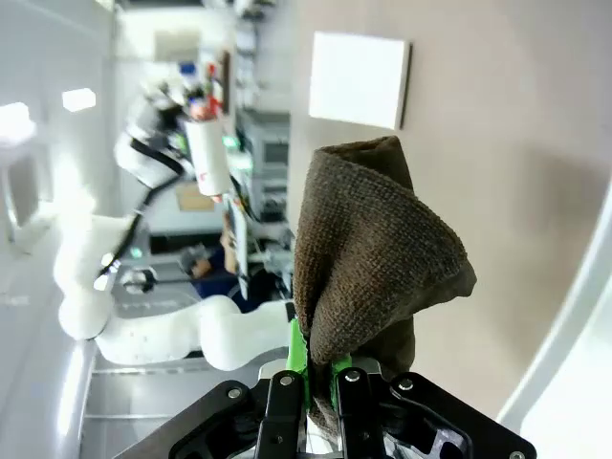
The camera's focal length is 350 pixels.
the spot at column 295, row 402 z distance from camera	0.09 m.
the spot at column 24, row 94 depth estimate	1.97 m.
estimated depth of the spot at column 68, row 430	2.15 m.
the spot at column 46, row 79-the spot at column 332, row 371 closer to camera	The spot at column 332, row 371.
depth of the spot at column 82, row 52	3.11 m.
the spot at column 557, row 216 distance to camera	0.21 m.
